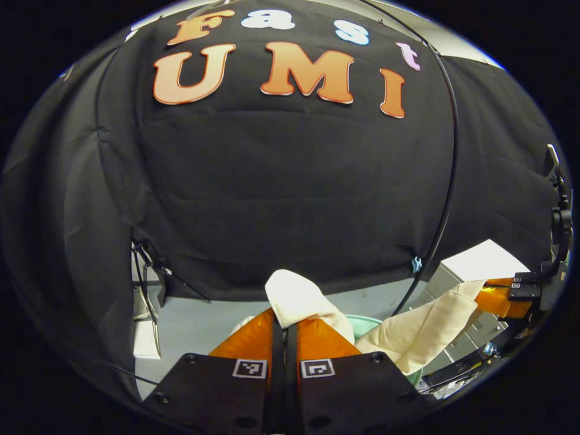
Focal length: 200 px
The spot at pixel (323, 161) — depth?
approximately 70.4 cm
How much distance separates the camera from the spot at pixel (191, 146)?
approximately 60.3 cm
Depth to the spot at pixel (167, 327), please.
approximately 66.2 cm
